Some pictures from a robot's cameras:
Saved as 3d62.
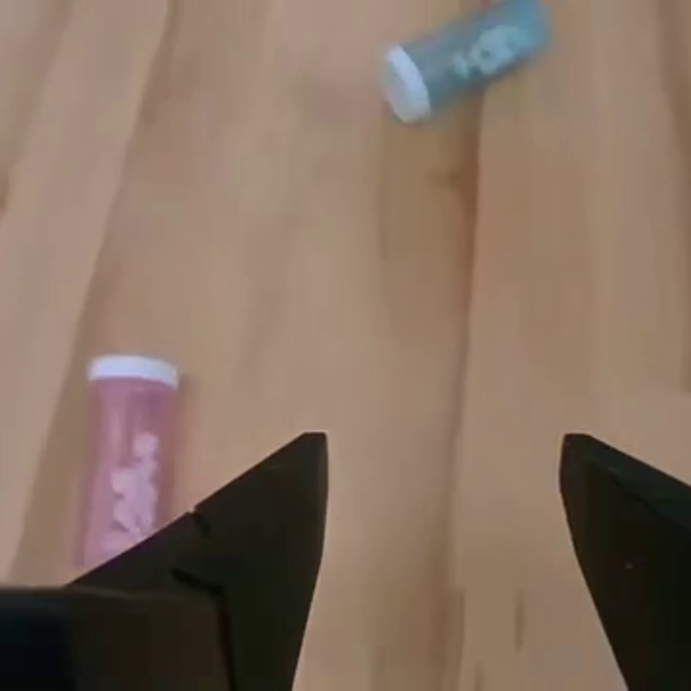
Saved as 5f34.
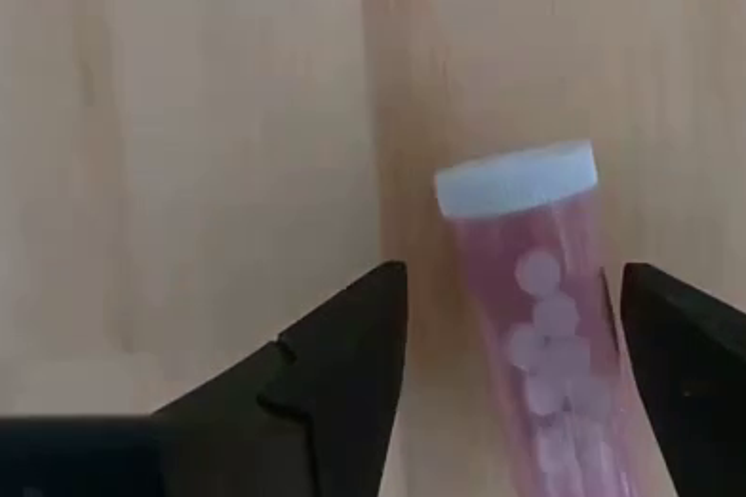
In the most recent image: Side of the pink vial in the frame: right.
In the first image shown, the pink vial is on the left.
